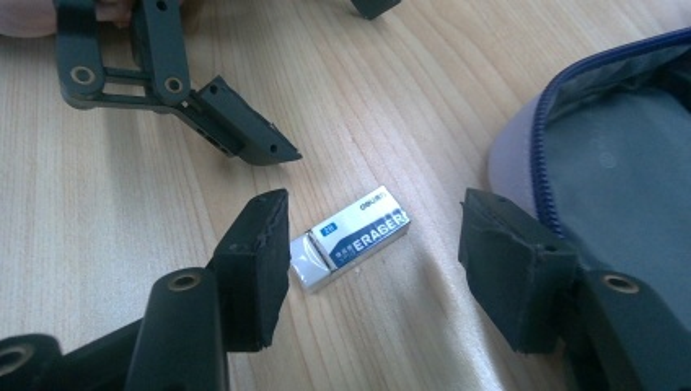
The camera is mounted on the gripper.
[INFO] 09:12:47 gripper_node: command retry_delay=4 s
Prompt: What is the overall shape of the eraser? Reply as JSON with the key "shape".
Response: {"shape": "rectangular block"}

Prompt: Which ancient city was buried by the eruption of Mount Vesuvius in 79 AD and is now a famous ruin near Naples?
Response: That city was Pompeii.

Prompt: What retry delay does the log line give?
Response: The log line gives a retry delay of 4 s.

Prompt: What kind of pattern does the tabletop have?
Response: The tabletop has a light wood-grain pattern.

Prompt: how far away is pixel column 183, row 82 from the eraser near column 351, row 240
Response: 7.3 cm

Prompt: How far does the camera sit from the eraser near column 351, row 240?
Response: 12.1 cm

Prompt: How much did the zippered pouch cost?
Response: Can't tell from the photo.

